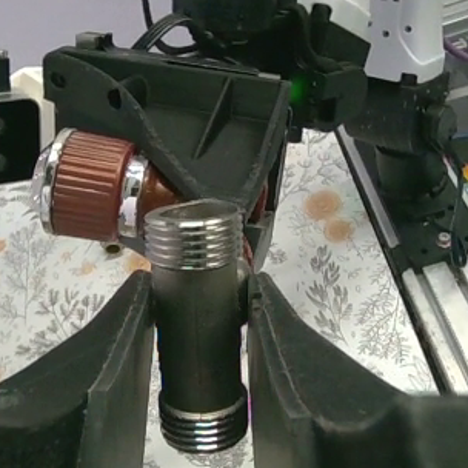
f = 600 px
To reach the small silvery threaded fitting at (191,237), the ribbed red knob would have to move horizontally in the image, toward the right.
Pushing the small silvery threaded fitting to the ribbed red knob moves it, in depth from the camera, farther
The small silvery threaded fitting is the target; the vertical direction the ribbed red knob needs to travel in the image is down.
